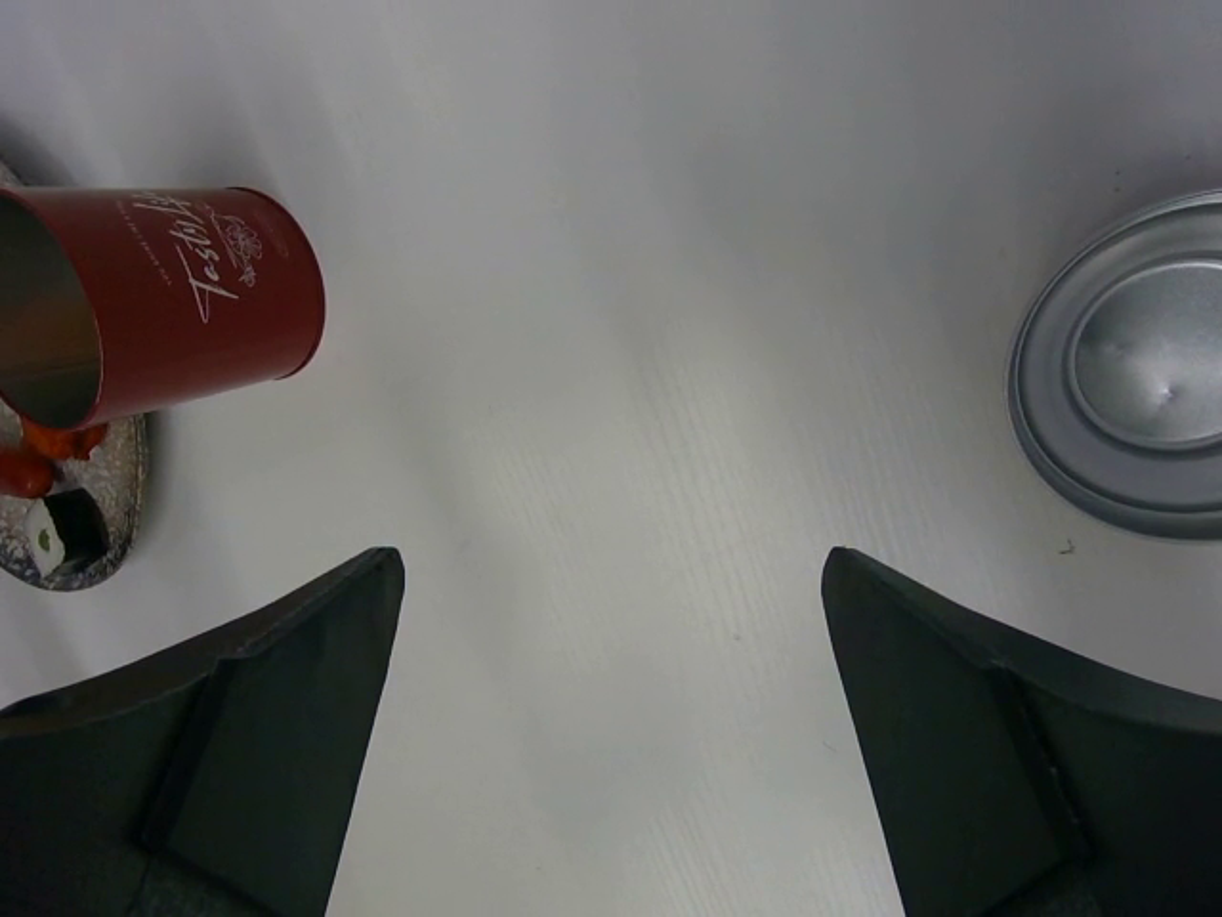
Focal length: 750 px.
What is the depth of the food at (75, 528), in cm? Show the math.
Real size: about 4.6 cm
Edges: (27, 541), (103, 522)
Size in pixels = sqrt((103 - 27)^2 + (541 - 522)^2) = 78 px
Depth = focal length * real size / size in pixels = 750 * 4.6 / 78 = 44.2 cm
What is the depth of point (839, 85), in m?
0.218
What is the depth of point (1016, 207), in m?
0.209
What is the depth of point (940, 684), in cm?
9.7
